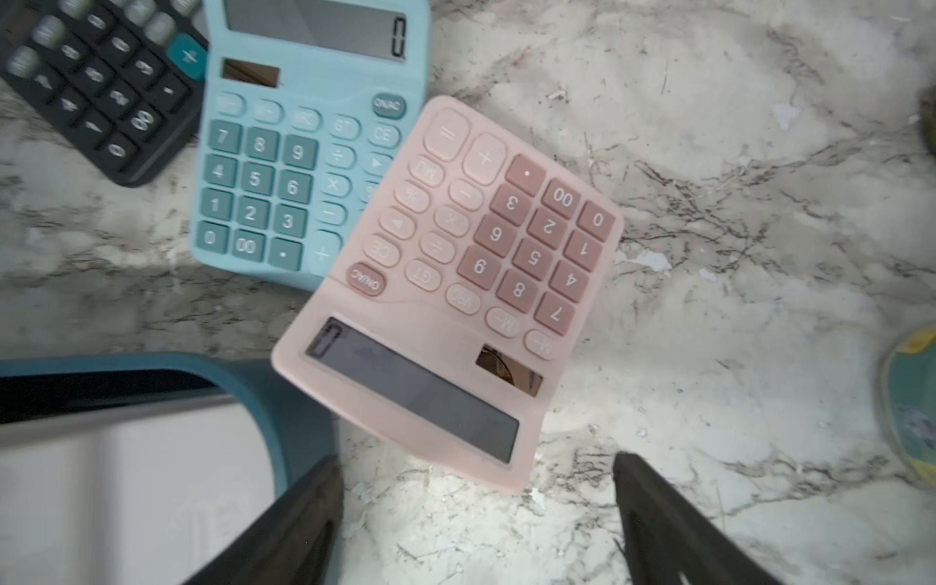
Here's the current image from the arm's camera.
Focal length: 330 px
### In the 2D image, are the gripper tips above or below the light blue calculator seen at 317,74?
Below

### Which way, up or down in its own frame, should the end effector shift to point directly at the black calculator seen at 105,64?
Up

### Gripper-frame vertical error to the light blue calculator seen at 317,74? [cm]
Up 10.5 centimetres

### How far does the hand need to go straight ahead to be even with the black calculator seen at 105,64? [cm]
Roughly 15.0 centimetres

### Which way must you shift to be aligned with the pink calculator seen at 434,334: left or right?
Left

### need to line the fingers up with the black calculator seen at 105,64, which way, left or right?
Left

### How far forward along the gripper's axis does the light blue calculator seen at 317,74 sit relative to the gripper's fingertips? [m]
Roughly 0.130 metres

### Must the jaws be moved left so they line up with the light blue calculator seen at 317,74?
Yes

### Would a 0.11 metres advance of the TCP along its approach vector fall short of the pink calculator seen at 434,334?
No

